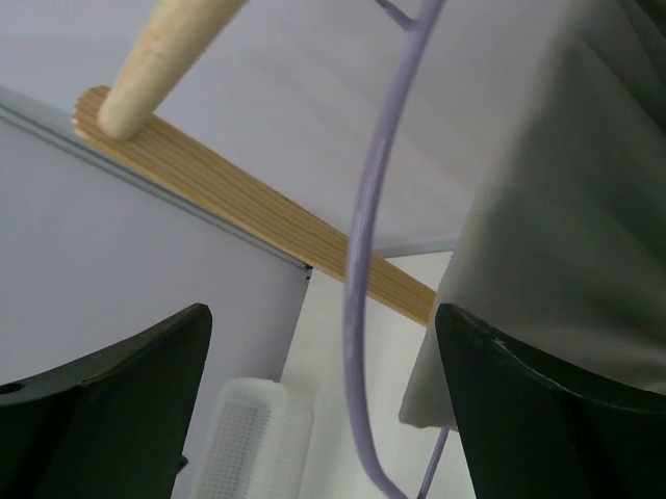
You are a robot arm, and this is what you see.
Give me the range from the camera to pixel x=207, y=226.
97.3 centimeters, roughly.
Give me the range from the camera to pixel x=133, y=451.
9.0 centimeters, roughly.
Give me the range from the camera to pixel x=527, y=230.
20.7 centimeters, roughly.
Give me the range from the camera to pixel x=447, y=411.
20.2 centimeters, roughly.
Give me the range from the camera to pixel x=536, y=427.
7.9 centimeters, roughly.
Give me the range from the camera to pixel x=505, y=156.
20.2 centimeters, roughly.
Please determine how far apart pixel x=527, y=230 and pixel x=207, y=226 are.
Estimated: 86.5 centimeters.
